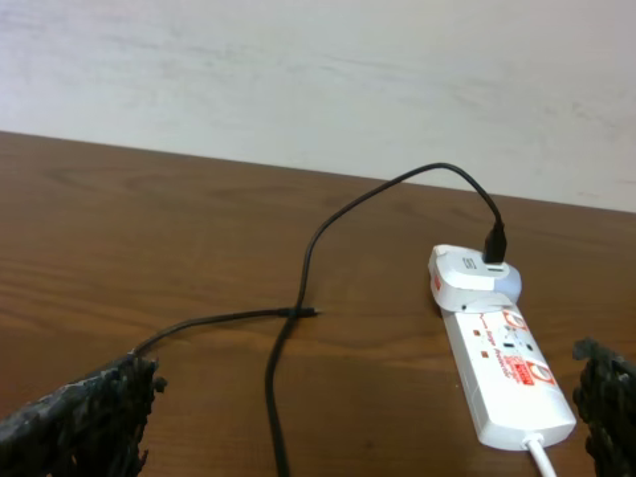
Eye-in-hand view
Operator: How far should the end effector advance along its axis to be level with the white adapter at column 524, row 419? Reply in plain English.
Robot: Along the tool axis, the white adapter at column 524, row 419 sits beyond the tool tip by 121 millimetres.
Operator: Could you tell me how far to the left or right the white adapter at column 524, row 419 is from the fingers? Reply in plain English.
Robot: The horizontal offset in the image from the tool tip to the white adapter at column 524, row 419 is 102 millimetres right.
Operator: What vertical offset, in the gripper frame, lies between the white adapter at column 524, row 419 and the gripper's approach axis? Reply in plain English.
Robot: From the hand camera's perspective, the white adapter at column 524, row 419 is offset from the gripper centerline by 139 millimetres down.
